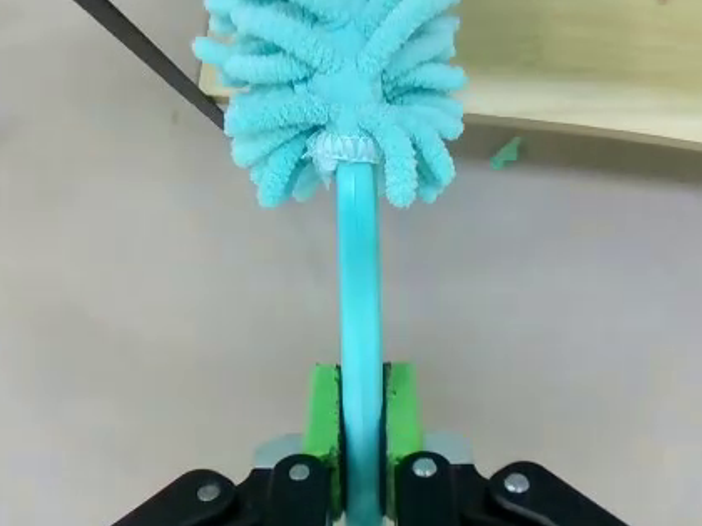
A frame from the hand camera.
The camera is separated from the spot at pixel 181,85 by 10.1 inches.
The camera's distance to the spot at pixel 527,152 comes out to 16.4 inches.
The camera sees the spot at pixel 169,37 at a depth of 17.5 inches.
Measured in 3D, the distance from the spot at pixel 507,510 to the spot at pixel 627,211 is 14.5 inches.
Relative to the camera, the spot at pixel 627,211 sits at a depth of 16.1 inches.
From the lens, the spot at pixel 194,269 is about 17.2 inches away.
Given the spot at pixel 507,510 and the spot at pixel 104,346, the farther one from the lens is the spot at pixel 104,346.
